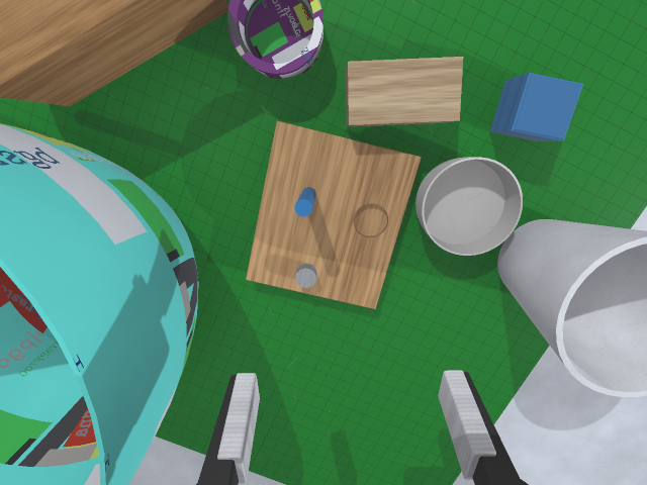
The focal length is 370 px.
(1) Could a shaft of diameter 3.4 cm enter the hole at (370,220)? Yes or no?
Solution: No
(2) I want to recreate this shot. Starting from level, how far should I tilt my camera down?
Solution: 75 deg
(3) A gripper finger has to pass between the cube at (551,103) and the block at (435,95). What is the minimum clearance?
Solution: 3.0 cm
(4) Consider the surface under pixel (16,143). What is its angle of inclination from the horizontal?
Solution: 86 deg
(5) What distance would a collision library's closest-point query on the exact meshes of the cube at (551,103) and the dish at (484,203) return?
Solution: 1.7 cm
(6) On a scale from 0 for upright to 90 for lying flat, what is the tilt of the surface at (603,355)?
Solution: 8 deg
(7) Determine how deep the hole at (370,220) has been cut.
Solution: 0.4 cm
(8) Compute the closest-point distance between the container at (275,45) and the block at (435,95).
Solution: 1.8 cm
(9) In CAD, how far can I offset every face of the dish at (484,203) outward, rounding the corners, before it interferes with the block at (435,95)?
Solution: 2.2 cm
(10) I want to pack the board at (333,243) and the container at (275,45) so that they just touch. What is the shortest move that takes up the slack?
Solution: 2.4 cm
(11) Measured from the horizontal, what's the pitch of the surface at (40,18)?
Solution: 0 deg
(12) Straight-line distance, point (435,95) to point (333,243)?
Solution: 10.5 cm
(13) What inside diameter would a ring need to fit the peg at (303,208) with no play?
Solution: 0.9 cm
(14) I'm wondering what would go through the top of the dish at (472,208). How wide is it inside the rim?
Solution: 5.7 cm
